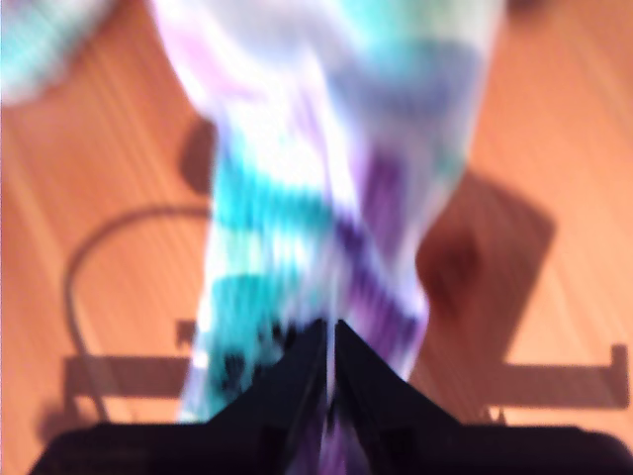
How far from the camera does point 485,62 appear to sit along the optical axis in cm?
15.3

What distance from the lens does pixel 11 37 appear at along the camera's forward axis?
0.452 feet

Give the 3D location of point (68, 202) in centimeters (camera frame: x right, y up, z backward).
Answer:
(-8.8, 1.2, -15.7)

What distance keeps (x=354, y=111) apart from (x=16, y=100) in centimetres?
12.1

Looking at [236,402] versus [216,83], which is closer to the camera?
[236,402]

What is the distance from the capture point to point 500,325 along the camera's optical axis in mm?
144

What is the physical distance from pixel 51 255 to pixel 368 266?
10.8 cm

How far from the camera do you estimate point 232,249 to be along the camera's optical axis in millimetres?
149

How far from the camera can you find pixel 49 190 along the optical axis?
15.8 centimetres

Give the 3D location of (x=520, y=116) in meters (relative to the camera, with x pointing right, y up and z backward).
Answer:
(0.066, 0.040, -0.150)

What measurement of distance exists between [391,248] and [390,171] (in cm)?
2.6

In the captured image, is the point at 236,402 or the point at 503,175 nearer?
the point at 236,402

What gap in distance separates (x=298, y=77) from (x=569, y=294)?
0.113m

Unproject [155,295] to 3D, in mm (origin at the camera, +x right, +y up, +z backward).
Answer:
(-56, -20, -152)

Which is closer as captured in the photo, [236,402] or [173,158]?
[236,402]

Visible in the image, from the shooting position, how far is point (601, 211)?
145mm

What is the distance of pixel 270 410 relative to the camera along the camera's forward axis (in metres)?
0.083

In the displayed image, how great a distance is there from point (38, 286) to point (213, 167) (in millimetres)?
72

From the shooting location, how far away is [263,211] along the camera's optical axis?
149mm

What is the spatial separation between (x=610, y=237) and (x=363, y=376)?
10.1cm

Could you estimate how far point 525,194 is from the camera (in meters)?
0.148
